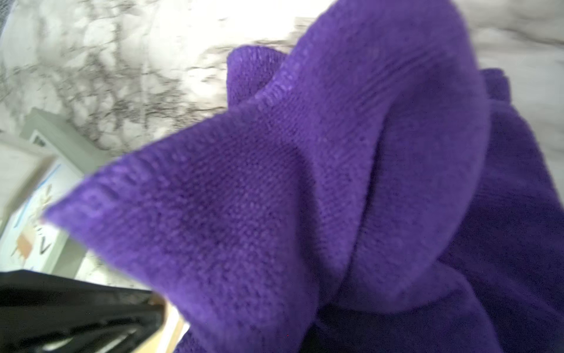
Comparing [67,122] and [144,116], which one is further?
[67,122]

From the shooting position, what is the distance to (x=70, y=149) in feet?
0.700

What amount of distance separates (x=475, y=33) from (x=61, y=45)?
0.429m

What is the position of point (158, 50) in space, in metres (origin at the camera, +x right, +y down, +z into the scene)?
(-0.113, -0.111, 0.192)

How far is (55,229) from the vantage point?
0.676ft

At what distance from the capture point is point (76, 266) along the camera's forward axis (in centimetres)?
18.9

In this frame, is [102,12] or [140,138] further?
[102,12]

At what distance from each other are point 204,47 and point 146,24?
0.289ft

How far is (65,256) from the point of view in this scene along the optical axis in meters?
0.190

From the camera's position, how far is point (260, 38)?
6.04 inches

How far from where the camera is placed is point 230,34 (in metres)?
0.164

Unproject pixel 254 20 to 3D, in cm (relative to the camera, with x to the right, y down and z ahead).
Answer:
(-1.7, -11.3, 15.7)

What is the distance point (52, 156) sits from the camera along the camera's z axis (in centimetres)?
22.4

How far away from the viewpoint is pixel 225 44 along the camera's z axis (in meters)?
0.165

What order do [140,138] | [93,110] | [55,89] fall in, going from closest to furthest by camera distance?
[140,138]
[93,110]
[55,89]

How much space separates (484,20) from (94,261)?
335mm

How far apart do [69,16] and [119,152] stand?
0.744 ft

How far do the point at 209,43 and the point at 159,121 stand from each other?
78 millimetres

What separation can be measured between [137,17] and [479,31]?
0.291 m

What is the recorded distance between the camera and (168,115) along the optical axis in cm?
17.7

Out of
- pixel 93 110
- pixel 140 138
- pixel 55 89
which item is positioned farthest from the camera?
pixel 55 89

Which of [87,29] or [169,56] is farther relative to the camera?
[87,29]

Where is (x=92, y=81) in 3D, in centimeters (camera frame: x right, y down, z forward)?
(-20.8, -9.7, 22.5)
